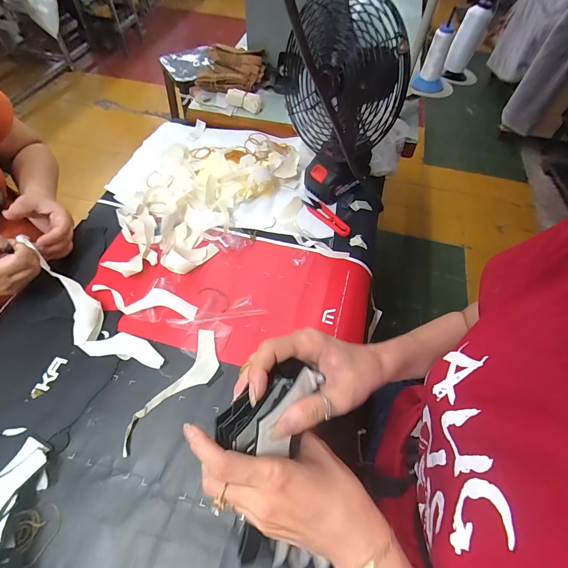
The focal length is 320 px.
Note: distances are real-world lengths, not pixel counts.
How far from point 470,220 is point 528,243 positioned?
1.543 metres

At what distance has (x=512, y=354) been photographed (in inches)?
9.48

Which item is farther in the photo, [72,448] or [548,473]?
[72,448]

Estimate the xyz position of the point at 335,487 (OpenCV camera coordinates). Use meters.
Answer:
(0.037, 0.145, 0.230)

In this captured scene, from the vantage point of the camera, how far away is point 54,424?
39.1 cm

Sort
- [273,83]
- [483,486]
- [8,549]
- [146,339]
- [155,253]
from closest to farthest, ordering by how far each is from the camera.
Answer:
[483,486], [8,549], [146,339], [155,253], [273,83]

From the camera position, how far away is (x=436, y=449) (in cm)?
28.8

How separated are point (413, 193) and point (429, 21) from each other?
1227mm

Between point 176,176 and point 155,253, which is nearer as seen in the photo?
point 155,253

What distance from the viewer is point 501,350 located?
0.826 feet

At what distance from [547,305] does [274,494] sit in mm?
240

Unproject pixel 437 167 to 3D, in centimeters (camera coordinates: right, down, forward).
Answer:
(87.7, -66.4, 184.3)

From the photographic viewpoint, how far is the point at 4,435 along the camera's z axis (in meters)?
0.382

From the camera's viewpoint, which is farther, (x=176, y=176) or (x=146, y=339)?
(x=176, y=176)

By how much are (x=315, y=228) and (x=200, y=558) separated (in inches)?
18.52

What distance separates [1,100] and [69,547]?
671 mm

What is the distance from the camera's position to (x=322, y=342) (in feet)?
0.858

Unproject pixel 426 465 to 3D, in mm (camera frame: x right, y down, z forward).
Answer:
(138, 175, 312)

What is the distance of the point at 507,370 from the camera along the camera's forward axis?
9.29 inches

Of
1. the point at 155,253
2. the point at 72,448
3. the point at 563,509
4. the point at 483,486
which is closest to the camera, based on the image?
the point at 563,509

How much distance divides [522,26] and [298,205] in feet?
6.470

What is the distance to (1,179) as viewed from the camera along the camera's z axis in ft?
1.745

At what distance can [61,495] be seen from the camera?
1.162ft
